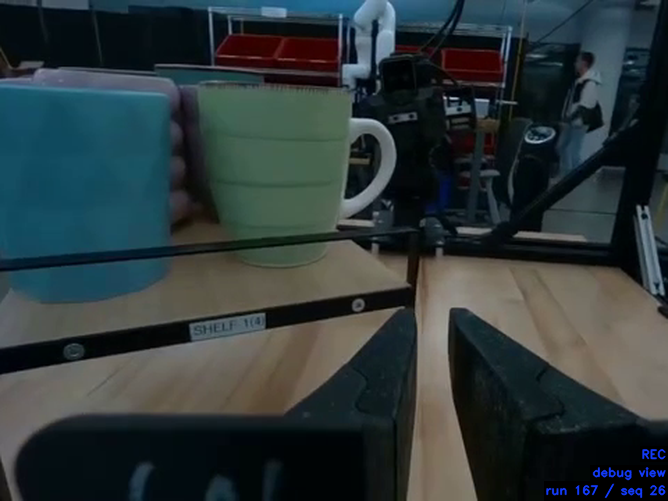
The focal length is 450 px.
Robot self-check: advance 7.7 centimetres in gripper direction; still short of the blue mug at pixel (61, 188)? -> Yes
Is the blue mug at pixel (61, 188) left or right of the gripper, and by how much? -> 16 centimetres left
